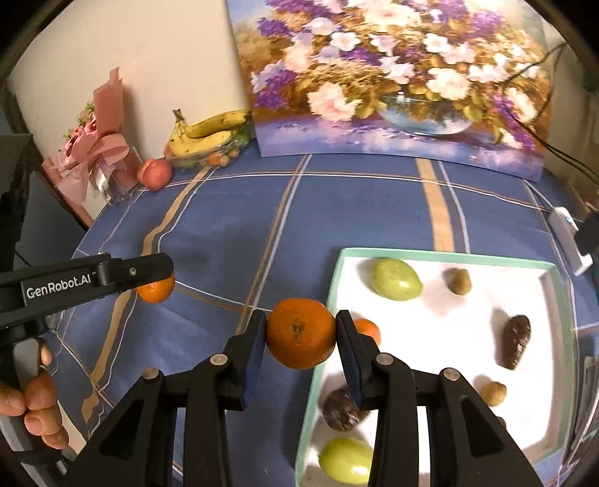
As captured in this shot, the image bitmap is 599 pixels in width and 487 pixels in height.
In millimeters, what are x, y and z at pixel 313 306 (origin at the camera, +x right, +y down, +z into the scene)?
(8, 25, 114)

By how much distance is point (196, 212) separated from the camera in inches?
14.11

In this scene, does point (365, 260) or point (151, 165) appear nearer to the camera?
point (365, 260)

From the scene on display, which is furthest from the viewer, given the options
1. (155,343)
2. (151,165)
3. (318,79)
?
(151,165)

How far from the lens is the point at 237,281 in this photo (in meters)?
0.264

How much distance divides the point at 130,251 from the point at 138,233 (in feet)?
0.150

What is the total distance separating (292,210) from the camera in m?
0.309

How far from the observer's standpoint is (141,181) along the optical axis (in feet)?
1.484

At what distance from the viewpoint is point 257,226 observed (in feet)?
1.006

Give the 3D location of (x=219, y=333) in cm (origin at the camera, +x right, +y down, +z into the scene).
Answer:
(-8.6, 8.2, 23.0)

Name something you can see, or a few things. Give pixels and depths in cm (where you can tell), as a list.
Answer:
- white tray [449, 256]: 19.7 cm
- white power strip [569, 232]

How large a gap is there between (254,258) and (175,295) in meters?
0.118

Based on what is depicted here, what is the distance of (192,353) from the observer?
0.220 metres

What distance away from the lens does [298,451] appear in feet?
0.424

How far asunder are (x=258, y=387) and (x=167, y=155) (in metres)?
0.517

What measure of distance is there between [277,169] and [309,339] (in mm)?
338

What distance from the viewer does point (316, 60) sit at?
0.265 metres

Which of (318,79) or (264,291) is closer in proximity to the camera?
(264,291)
